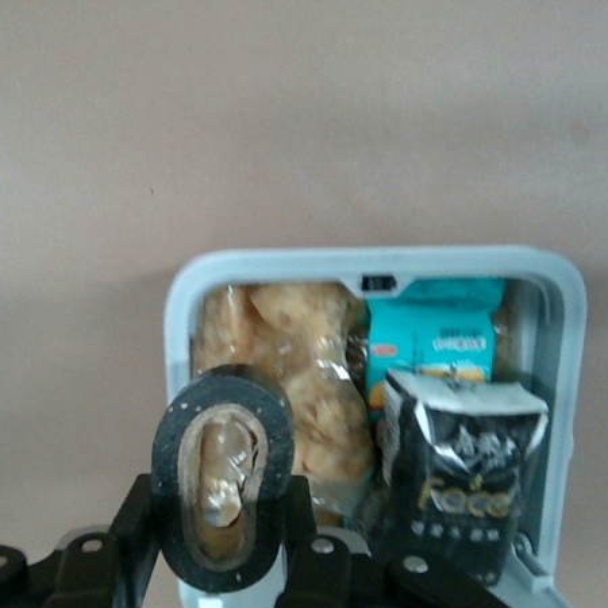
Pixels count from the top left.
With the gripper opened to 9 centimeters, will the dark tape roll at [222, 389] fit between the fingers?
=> yes
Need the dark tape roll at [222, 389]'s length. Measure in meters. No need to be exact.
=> ~0.06 meters
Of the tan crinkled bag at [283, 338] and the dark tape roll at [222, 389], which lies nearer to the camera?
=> the dark tape roll
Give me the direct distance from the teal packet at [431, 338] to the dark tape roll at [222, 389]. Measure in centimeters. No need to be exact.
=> ~9 centimeters
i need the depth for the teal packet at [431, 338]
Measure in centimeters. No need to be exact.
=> ~19 centimeters
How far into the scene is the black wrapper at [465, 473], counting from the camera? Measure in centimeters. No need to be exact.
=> ~18 centimeters
